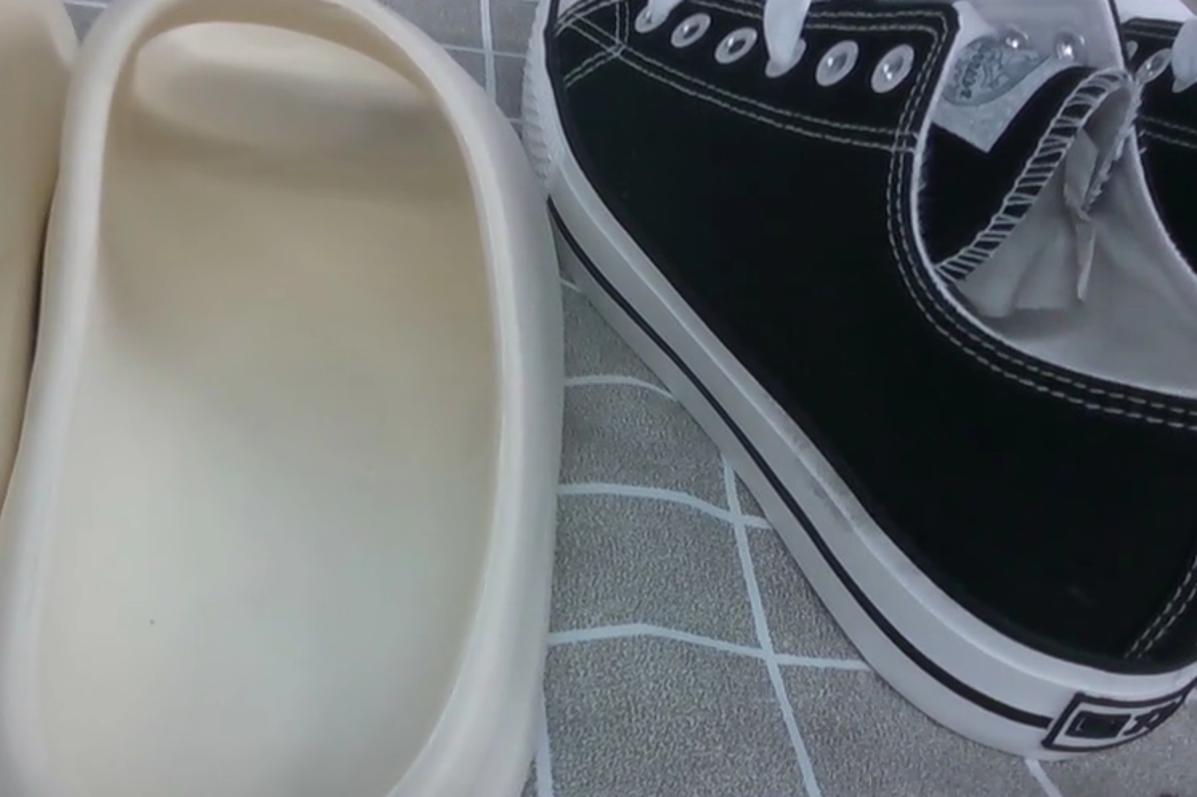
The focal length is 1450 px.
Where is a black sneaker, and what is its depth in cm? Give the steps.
Pixel: (846, 199)
Edge pixels: (724, 448), (1123, 144)
Size in the image = √((1123 - 724)² + (448 - 144)²) = 502 px
Actual size ≈ 10.4 cm
Distance = focal length · actual size / size in the image = 1450 · 10.4 / 502 = 30.0 cm
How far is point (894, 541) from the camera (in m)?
0.289
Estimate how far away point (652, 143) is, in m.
0.339
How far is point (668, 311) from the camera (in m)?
0.336
